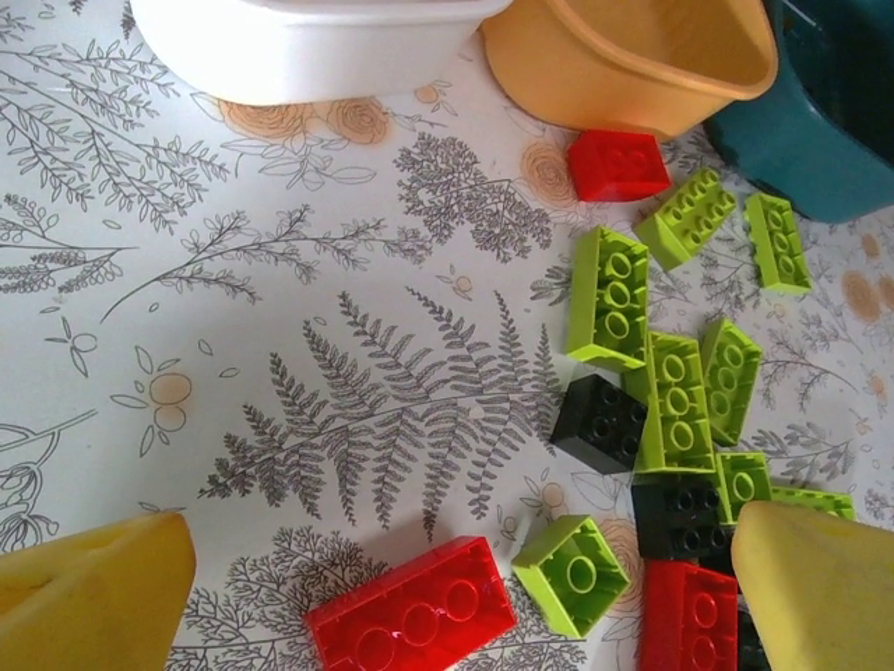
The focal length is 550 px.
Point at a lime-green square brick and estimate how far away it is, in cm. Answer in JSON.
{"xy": [569, 572], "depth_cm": 20.2}
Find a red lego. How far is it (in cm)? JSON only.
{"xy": [616, 167], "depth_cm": 28.1}
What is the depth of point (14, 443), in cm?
16.2
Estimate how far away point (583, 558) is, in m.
0.205
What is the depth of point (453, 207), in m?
0.257
